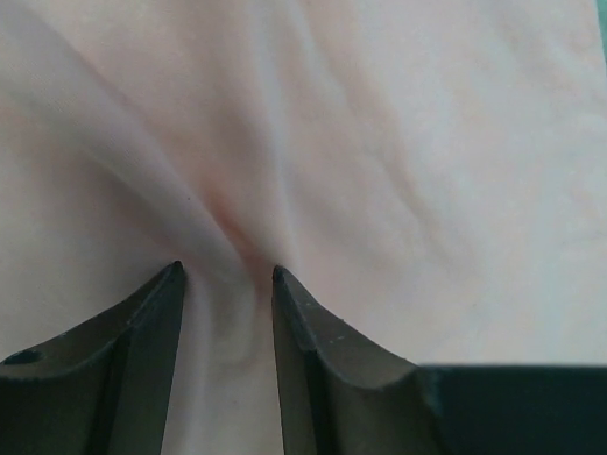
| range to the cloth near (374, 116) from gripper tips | 8.3 cm |
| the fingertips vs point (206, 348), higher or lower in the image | higher |
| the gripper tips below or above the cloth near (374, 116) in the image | below |
